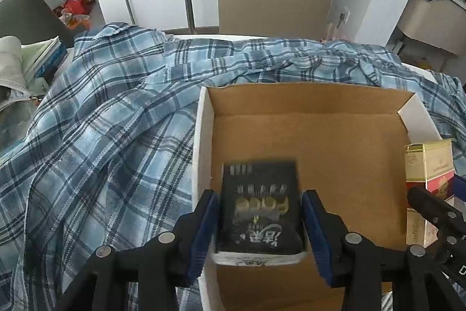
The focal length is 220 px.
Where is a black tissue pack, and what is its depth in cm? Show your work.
Pixel: (260, 205)
Endpoints: (219, 212), (301, 212)
Apparent span = 301 - 219 = 82 px
Actual span ≈ 4.1 cm
Distance from the camera = focal length · actual span / apparent span = 220 · 4.1 / 82 = 11.0 cm
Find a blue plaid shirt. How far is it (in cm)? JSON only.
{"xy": [93, 125], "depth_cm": 17.8}
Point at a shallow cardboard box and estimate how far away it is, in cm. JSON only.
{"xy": [307, 125], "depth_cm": 22.3}
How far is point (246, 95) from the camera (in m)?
0.202
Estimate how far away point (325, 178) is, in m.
0.195
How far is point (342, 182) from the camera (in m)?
0.194
